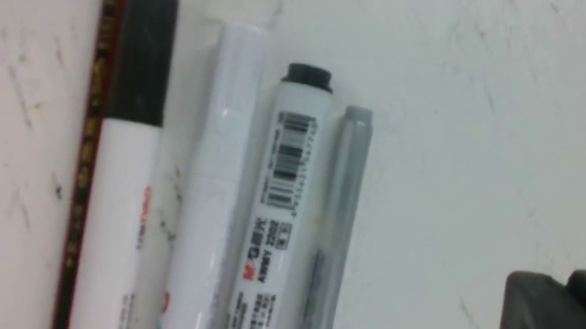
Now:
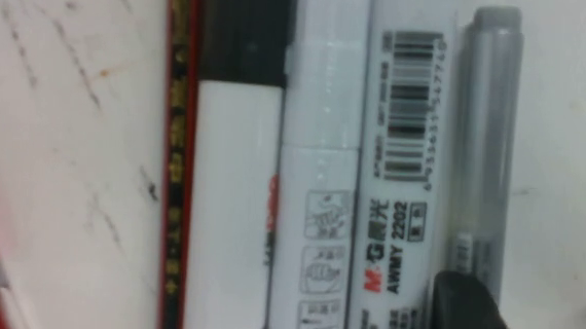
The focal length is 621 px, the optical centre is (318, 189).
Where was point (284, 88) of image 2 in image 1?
[161, 128]
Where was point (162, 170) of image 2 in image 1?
[73, 178]
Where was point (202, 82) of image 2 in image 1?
[104, 119]
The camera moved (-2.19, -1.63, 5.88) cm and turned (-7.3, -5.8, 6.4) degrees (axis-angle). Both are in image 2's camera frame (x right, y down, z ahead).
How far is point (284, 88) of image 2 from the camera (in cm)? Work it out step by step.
Same point in image 1: (161, 128)
Lens distortion: small
Without the rotation = (161, 128) rotated by (7.3, 5.8, -6.4) degrees = (214, 63)
Disparity in x = 214 - 284 = -70 px
Pixels from centre = 214 - 318 = -104 px
Depth = (focal length * move right - pixels from centre * move ahead) / disparity = (621 * (-2.19) - (-104) * 5.88) / (-70) = (-1359.99 - (-611.52)) / (-70) = -748.47 / (-70) = 10.7 cm
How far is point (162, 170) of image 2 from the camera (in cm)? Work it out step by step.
Same point in image 1: (73, 178)
Lens distortion: small
Without the rotation = (73, 178) rotated by (7.3, 5.8, -6.4) degrees = (137, 123)
Disparity in y = 123 - 170 = -47 px
Pixels from centre = 123 - 189 = -66 px
Depth = (focal length * move down - pixels from centre * move ahead) / disparity = (621 * (-1.63) - (-66) * 5.88) / (-47) = (-1012.23 - (-388.08)) / (-47) = -624.15 / (-47) = 13.3 cm
